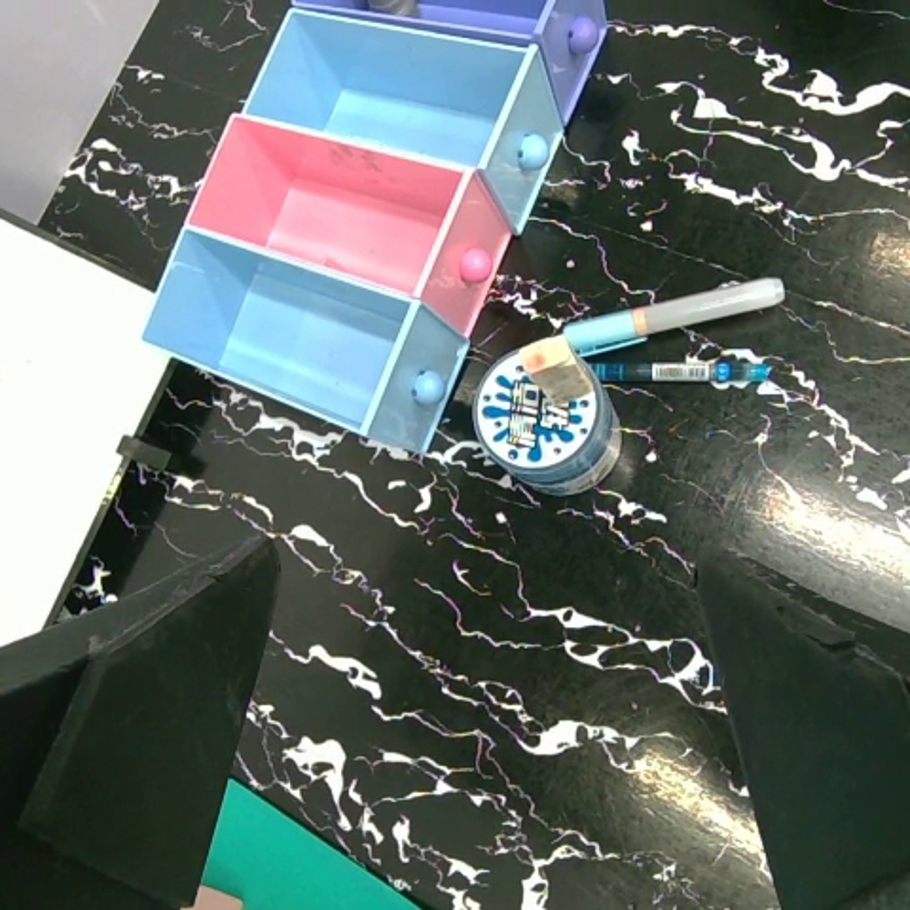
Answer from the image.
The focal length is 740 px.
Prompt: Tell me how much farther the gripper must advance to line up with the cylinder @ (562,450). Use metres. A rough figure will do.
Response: Approximately 0.15 metres

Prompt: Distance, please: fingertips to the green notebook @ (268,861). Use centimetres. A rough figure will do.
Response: Approximately 36 centimetres

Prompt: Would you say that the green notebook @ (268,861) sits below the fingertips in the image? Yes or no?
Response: Yes

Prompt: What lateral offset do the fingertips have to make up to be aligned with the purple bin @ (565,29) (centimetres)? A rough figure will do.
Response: 4 centimetres right

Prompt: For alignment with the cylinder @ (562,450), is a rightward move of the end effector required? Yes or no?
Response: Yes

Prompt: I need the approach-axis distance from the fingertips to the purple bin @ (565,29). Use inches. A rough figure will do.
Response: Approximately 15 inches

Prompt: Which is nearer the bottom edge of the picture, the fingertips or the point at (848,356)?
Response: The fingertips

